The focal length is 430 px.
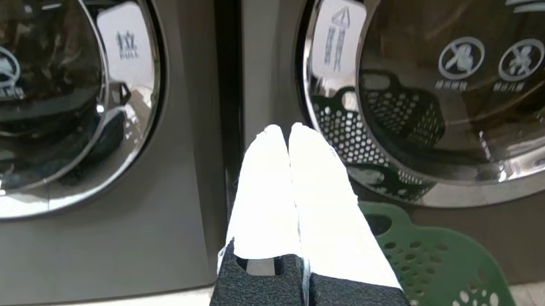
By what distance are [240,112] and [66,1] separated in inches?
10.43

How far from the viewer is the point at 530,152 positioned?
0.67 metres

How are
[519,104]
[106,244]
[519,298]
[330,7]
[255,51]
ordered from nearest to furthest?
1. [330,7]
2. [255,51]
3. [519,104]
4. [106,244]
5. [519,298]

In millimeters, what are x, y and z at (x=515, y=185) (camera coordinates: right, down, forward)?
(376, 51, 695)

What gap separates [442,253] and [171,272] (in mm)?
497

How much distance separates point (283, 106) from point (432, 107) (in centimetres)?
20.1

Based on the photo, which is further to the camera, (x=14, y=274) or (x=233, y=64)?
(x=14, y=274)

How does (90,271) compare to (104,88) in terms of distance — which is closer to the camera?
(104,88)

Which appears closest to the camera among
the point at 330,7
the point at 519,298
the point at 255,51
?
the point at 330,7

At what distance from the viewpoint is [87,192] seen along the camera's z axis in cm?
65.4

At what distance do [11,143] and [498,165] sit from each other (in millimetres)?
711

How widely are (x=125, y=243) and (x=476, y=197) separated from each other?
0.59m

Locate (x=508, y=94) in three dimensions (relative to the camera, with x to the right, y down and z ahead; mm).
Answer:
(315, -79, 600)

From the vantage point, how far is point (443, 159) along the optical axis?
0.67 meters

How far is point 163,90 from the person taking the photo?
1.868 ft

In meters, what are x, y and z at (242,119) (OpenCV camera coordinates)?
(-0.045, -0.049, 0.636)

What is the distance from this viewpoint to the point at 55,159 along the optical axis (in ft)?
2.01

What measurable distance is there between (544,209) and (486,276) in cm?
21.3

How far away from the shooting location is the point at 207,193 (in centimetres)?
73.4

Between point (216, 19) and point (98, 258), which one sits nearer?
point (216, 19)

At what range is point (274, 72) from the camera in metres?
0.56

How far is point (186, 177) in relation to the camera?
68.8 centimetres

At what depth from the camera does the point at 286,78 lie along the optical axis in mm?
560
